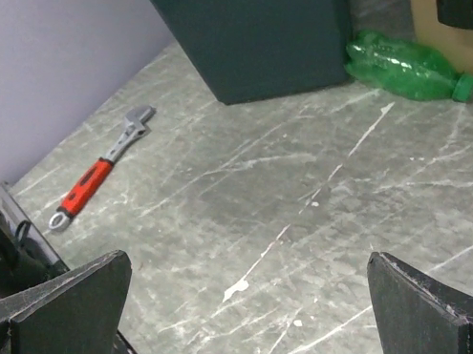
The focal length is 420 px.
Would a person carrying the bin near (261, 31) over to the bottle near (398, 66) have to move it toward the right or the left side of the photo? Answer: right
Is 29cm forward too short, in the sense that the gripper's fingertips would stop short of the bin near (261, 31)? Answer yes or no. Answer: Yes
